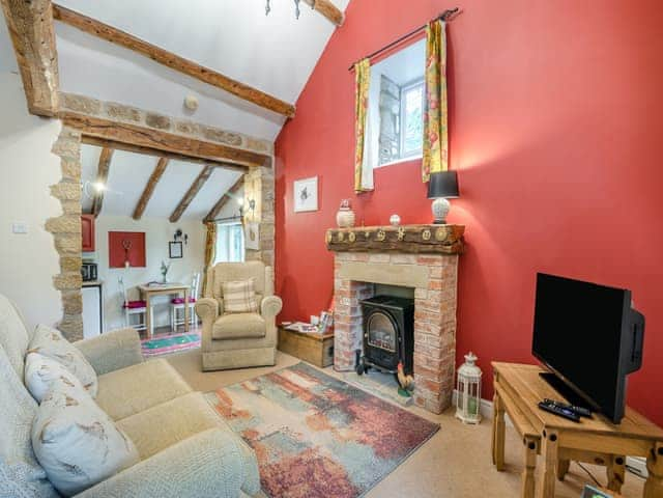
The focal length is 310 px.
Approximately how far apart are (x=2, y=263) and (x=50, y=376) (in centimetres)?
229

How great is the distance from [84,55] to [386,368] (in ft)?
12.7

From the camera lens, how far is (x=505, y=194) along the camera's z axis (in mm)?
2246

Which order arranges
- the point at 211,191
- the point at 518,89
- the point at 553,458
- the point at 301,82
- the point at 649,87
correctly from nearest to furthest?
the point at 553,458 → the point at 649,87 → the point at 518,89 → the point at 301,82 → the point at 211,191

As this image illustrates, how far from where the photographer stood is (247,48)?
325 cm

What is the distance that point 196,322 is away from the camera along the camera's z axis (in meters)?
5.74

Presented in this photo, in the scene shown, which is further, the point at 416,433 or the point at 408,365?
the point at 408,365

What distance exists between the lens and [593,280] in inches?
74.4

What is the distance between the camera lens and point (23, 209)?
275 cm

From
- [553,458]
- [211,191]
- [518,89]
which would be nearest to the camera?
[553,458]

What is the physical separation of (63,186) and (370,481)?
3471 millimetres

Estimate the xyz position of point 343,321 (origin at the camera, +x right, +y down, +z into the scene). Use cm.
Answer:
(12, 70, 306)

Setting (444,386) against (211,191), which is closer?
(444,386)

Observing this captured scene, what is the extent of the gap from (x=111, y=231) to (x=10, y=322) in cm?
479

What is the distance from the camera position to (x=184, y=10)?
2.79 m

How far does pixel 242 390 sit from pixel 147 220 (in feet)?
15.1

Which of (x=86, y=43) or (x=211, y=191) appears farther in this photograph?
(x=211, y=191)

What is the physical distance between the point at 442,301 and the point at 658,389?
3.93 ft

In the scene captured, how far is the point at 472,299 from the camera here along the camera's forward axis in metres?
2.42

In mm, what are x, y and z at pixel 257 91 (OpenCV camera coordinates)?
(-848, -1796, 3588)

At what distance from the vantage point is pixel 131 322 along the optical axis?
5.46m

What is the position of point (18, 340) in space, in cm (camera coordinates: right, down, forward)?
(-143, 42, 144)

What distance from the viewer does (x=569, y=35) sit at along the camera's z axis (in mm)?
1966
